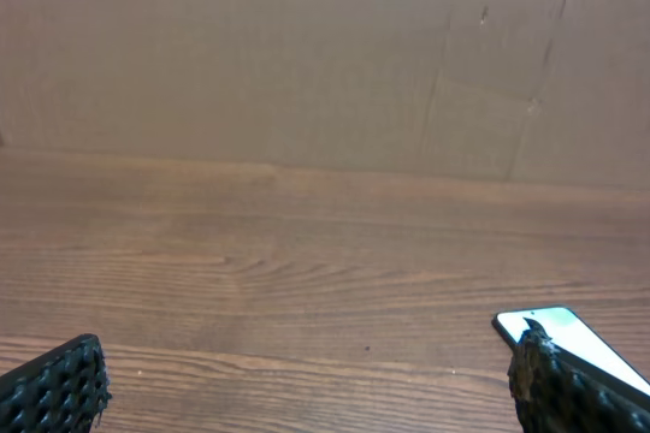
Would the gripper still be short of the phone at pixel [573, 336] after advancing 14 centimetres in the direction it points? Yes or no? yes
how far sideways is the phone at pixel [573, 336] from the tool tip Lining my fingers up with the phone at pixel [573, 336] takes a sideways move of 23.0 centimetres to the right.
